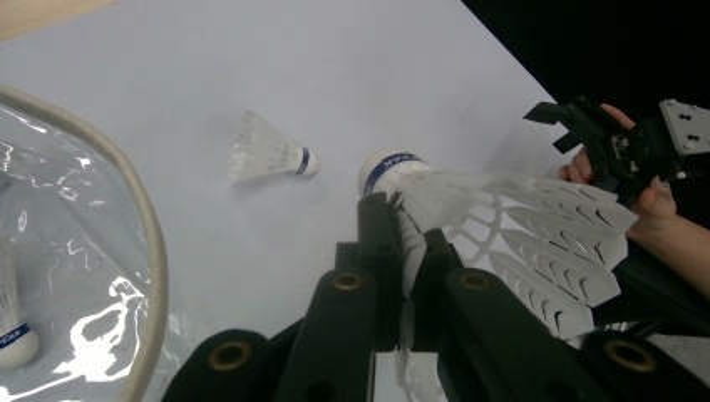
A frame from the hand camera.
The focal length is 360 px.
**Question:** Next: point x=379, y=245 or point x=215, y=163, which is closer to the camera?
**Answer:** point x=379, y=245

**Question:** So how far away from us is point x=275, y=272 in this picture (centimeters)?
**Answer:** 32.1

**Question:** Looking at this photo, what's the depth of point x=382, y=32 (centimeters)?
**Answer:** 45.4

**Question:** Between point x=524, y=67 and point x=275, y=272, how far is it (centimeters)?
**Answer:** 49.7

**Question:** Is the distance from the camera to point x=41, y=161 smaller than the distance from the camera to point x=524, y=67?
**Answer:** yes

